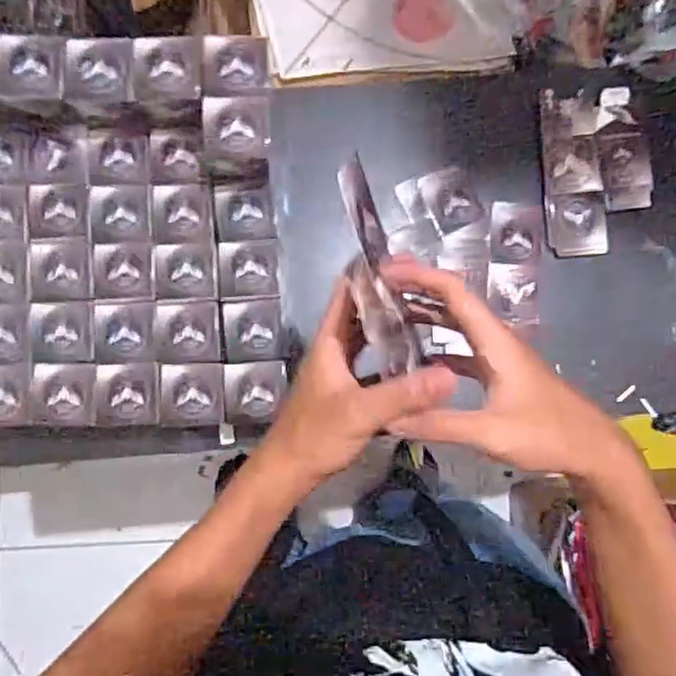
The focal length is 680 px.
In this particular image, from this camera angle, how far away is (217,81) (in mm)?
617

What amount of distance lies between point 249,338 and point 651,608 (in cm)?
41.8

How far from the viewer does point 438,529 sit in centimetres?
62.6

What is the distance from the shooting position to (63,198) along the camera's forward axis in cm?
67.7

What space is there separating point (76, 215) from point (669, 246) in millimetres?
635

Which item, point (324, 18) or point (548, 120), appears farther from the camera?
point (324, 18)

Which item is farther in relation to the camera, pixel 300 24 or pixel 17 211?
pixel 300 24

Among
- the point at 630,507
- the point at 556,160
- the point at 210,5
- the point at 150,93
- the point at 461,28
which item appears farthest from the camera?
the point at 210,5

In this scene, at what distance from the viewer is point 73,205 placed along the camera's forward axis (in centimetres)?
67.6

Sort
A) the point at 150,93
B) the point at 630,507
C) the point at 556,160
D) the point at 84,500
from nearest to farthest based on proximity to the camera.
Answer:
1. the point at 630,507
2. the point at 150,93
3. the point at 556,160
4. the point at 84,500

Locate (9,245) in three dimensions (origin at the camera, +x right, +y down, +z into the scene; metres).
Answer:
(-0.323, -0.092, 0.668)

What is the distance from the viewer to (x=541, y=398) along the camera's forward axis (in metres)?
0.38

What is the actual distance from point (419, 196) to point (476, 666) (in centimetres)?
49.7

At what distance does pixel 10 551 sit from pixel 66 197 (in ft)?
3.34

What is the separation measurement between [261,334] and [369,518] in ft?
0.66

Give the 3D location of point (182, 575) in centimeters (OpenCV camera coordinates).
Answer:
(-8.5, 12.9, 37.9)

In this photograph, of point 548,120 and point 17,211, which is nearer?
point 17,211

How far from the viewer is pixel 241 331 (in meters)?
0.67

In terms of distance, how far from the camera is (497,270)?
74.2cm

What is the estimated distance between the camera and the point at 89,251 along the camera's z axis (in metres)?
0.68

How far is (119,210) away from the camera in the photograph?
67.8 cm

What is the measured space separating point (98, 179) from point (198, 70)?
15.3 centimetres

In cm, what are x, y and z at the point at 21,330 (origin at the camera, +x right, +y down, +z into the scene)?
(-31.0, -0.9, 67.1)
